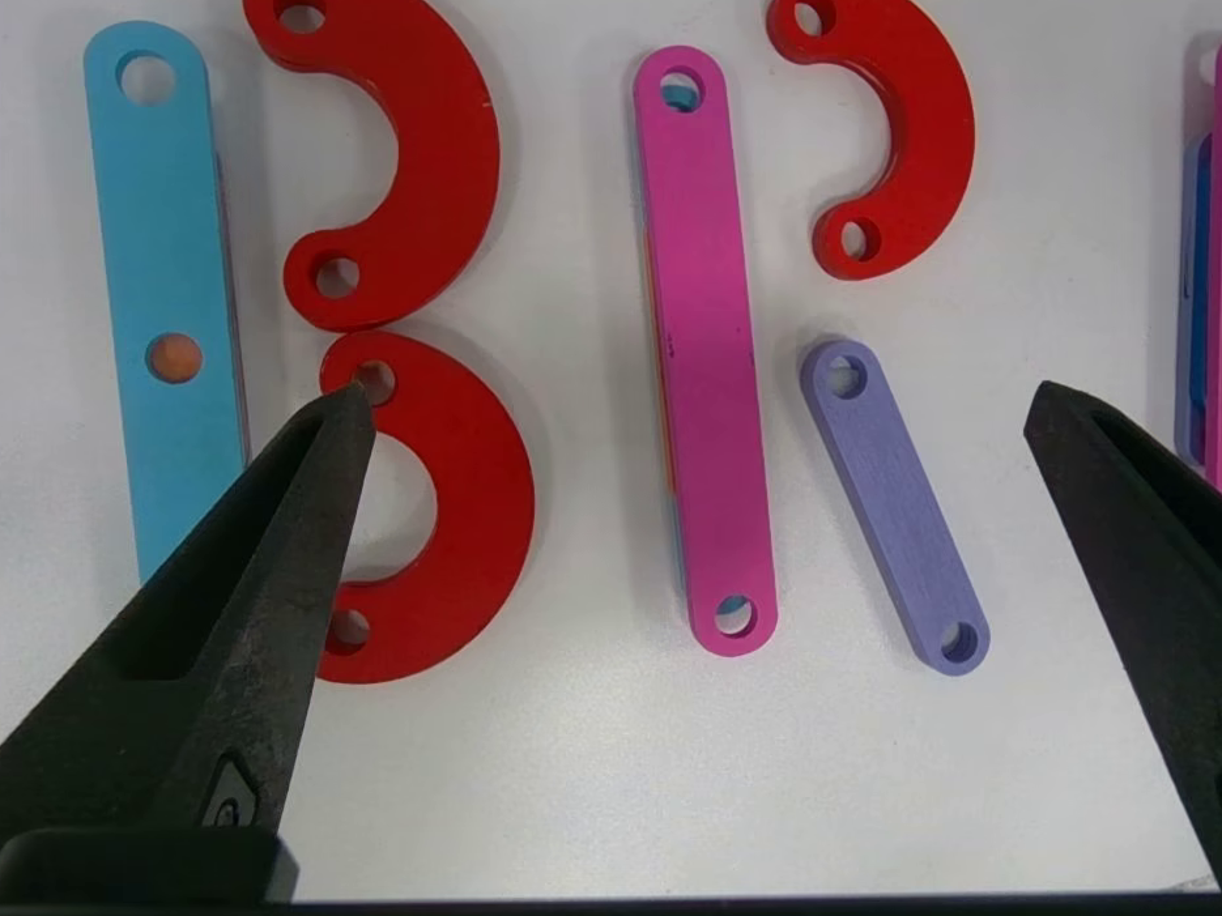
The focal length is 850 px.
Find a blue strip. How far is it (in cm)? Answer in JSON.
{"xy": [164, 307], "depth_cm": 15.5}
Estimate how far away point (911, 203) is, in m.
0.195
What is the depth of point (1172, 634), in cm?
8.8
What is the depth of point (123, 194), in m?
0.152
